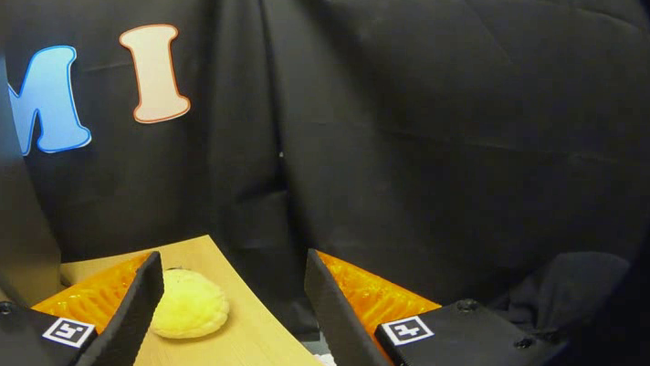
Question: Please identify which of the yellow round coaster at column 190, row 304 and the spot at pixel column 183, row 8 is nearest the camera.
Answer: the yellow round coaster at column 190, row 304

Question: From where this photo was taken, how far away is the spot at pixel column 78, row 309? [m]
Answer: 0.071 m

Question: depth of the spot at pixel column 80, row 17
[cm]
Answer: 41.6 cm

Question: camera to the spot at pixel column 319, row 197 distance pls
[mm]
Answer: 773 mm

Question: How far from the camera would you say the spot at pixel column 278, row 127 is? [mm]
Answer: 785 mm

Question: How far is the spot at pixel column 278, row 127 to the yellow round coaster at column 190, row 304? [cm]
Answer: 55.9 cm

